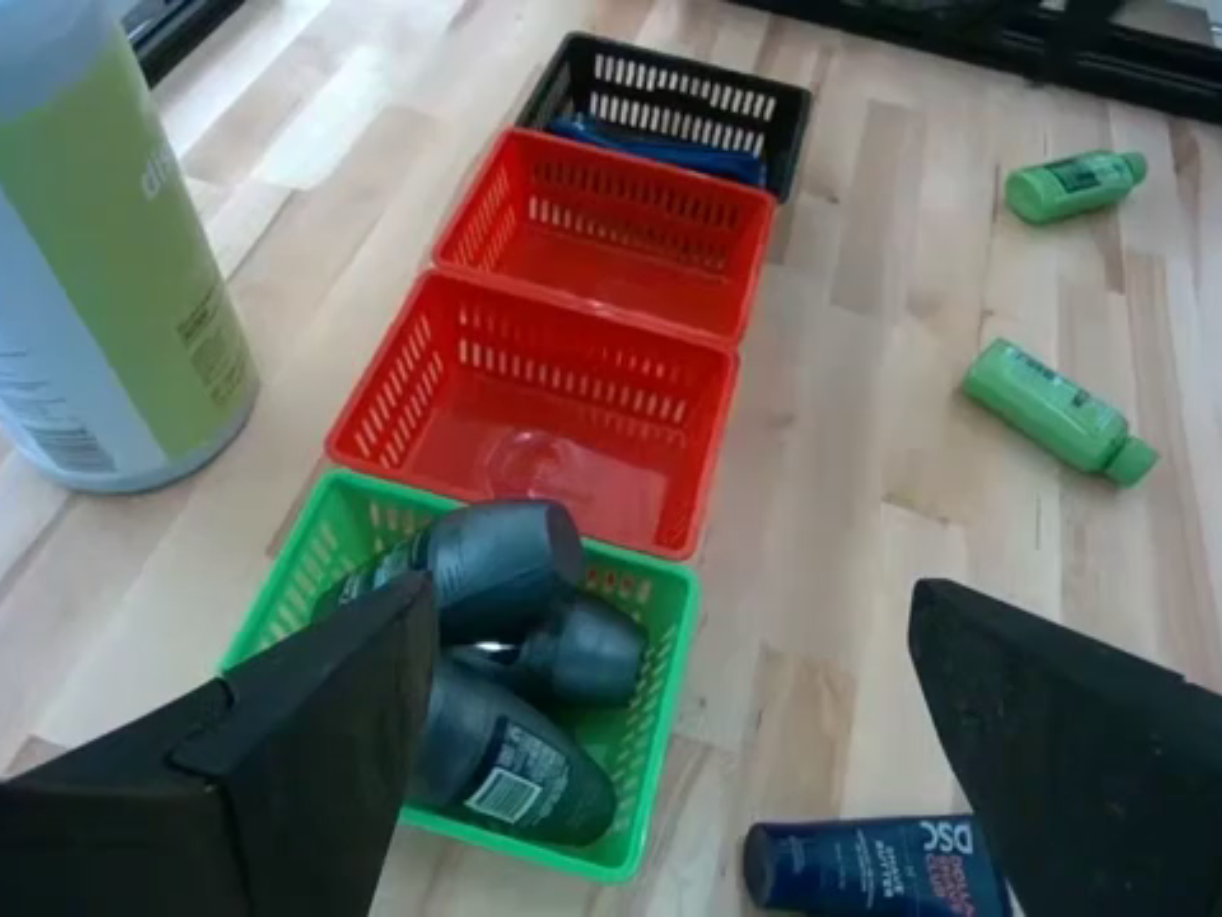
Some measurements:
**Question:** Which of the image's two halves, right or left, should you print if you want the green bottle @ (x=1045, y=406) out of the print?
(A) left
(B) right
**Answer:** (A)

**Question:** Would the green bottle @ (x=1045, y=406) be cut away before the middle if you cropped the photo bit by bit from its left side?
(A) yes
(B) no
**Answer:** (B)

